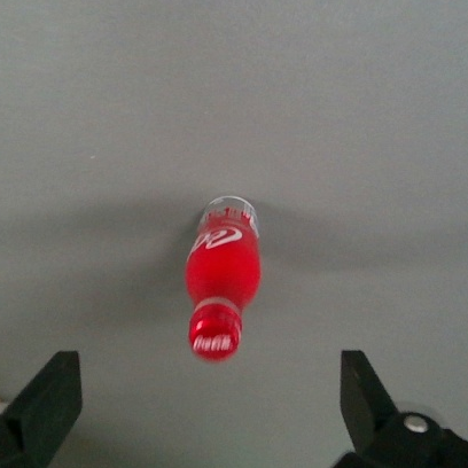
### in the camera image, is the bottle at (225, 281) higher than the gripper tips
yes

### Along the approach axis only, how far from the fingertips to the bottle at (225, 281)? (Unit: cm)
9.9 cm

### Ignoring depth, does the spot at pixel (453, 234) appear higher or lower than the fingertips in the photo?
higher

